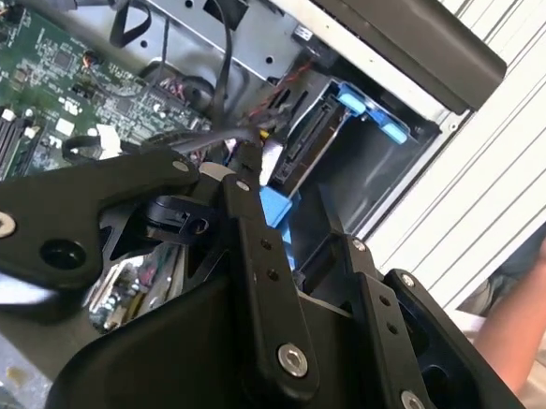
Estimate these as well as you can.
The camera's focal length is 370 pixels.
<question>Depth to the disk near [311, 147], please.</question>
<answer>The depth is 222 mm.</answer>
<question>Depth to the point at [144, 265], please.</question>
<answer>The depth is 308 mm.</answer>
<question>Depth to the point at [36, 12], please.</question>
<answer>The depth is 291 mm.</answer>
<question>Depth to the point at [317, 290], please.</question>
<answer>The depth is 124 mm.</answer>
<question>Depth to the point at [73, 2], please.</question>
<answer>The depth is 285 mm.</answer>
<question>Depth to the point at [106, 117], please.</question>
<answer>The depth is 327 mm.</answer>
